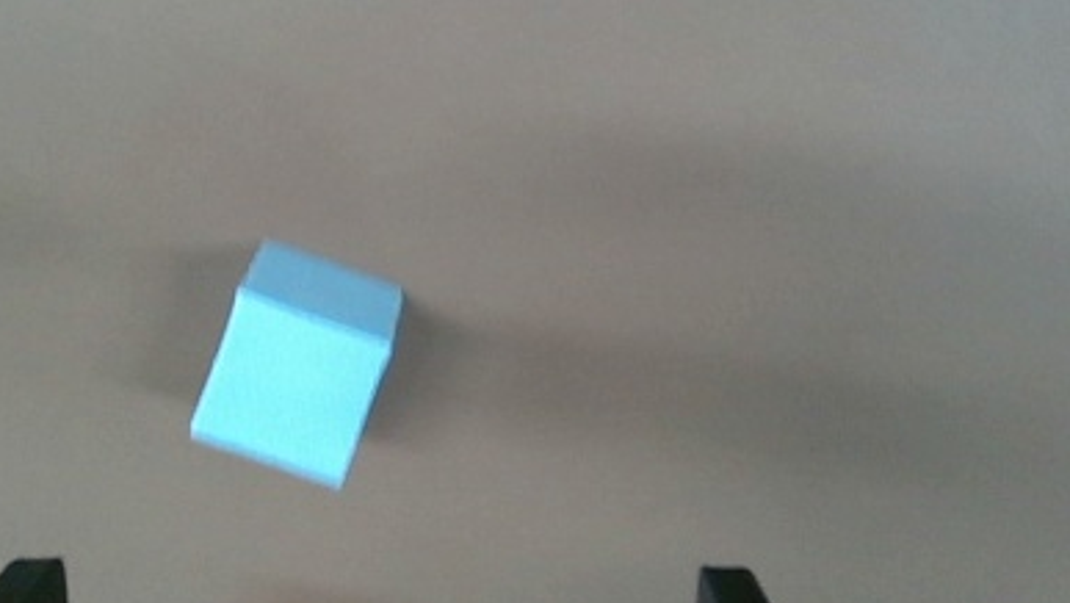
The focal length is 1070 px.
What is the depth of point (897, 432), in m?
0.458
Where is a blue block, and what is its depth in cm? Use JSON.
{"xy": [297, 366], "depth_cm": 38.5}
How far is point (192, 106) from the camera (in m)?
0.421
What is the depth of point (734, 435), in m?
0.458
